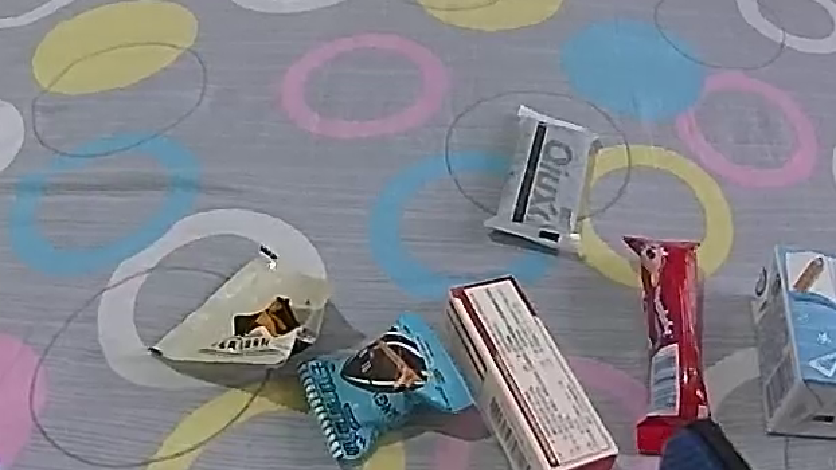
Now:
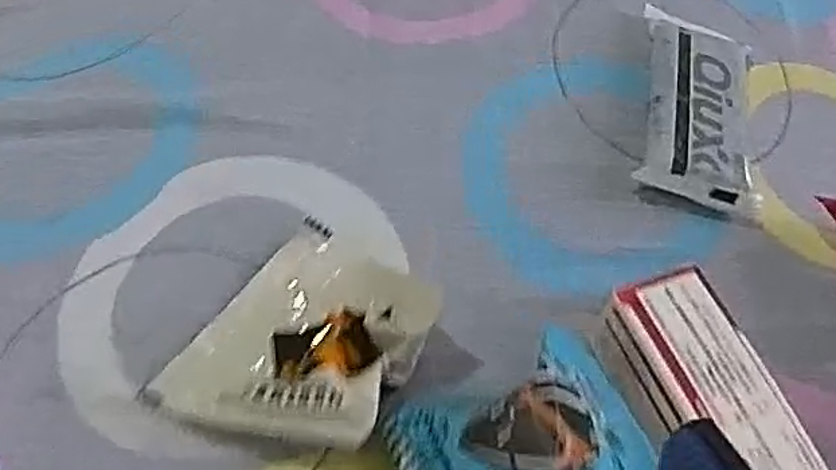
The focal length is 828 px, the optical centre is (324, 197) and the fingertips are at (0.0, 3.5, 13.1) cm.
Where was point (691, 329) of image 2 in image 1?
[500, 314]
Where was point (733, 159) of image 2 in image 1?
[561, 212]
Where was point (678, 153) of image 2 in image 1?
[518, 208]
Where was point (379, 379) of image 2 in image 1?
[295, 338]
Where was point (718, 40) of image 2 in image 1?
[570, 130]
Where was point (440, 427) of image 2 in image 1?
[330, 369]
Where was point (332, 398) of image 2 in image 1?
[263, 342]
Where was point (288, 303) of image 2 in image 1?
[246, 298]
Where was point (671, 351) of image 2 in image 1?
[483, 325]
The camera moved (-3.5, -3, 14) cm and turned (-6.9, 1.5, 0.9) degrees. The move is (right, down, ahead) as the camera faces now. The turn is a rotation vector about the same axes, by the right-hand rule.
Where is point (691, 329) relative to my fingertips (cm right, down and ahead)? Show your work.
Same point in image 1: (500, 314)
Lens distortion: too large to triangulate
Depth by eye ≈ 21.2 cm
Right of the camera ≈ 10.2 cm
Down from the camera ≈ 3.7 cm
From the fingertips = (right, down, depth) - fingertips = (10.2, 3.7, 21.2) - (0.0, 3.5, 13.1) = (10.2, 0.2, 8.1) cm
Between the fingers? no
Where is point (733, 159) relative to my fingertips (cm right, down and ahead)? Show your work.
Same point in image 1: (561, 212)
Lens distortion: too large to triangulate
Depth by eye ≈ 26.5 cm
Right of the camera ≈ 14.3 cm
Down from the camera ≈ -1.4 cm
From the fingertips = (right, down, depth) - fingertips = (14.3, -1.4, 26.5) - (0.0, 3.5, 13.1) = (14.3, -4.9, 13.4) cm
Between the fingers? no
